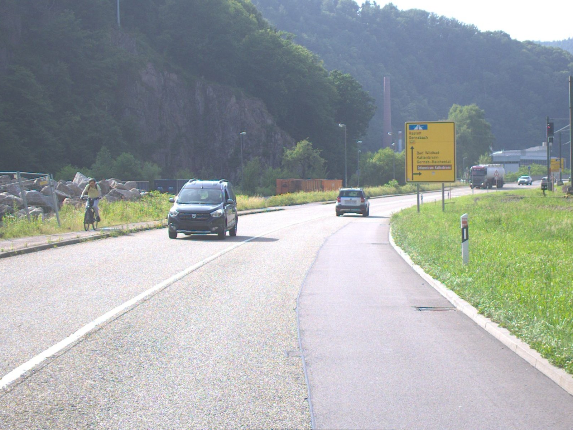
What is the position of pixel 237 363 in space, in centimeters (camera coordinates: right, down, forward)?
(-45, 135, 1124)

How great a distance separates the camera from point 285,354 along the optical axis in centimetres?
1187

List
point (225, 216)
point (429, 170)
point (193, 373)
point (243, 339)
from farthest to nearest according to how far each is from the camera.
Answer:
point (429, 170) > point (225, 216) > point (243, 339) > point (193, 373)

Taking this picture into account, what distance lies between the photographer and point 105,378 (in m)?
10.1

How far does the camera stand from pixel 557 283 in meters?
16.2

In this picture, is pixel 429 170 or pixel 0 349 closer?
pixel 0 349

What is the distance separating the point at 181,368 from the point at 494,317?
479cm

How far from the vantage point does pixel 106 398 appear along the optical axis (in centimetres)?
931

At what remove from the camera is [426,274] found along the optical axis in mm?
23292

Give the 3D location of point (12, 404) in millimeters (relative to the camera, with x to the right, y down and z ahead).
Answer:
(-2001, 1374, 8975)

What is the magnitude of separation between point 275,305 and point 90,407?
7965mm

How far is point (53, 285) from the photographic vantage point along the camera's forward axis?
19630 mm

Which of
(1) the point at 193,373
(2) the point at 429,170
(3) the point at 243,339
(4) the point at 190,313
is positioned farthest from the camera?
(2) the point at 429,170

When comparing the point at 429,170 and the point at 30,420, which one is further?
the point at 429,170

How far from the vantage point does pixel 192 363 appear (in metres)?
11.2

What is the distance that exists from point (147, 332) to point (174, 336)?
420 millimetres

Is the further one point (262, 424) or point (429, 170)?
point (429, 170)

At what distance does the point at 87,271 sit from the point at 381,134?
3903 cm

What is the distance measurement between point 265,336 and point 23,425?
5.36 metres

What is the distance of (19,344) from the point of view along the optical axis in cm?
1235

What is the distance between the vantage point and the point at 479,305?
16045 millimetres

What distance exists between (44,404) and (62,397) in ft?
1.12

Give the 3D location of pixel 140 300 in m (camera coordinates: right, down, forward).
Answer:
(-2.04, 1.19, 17.23)
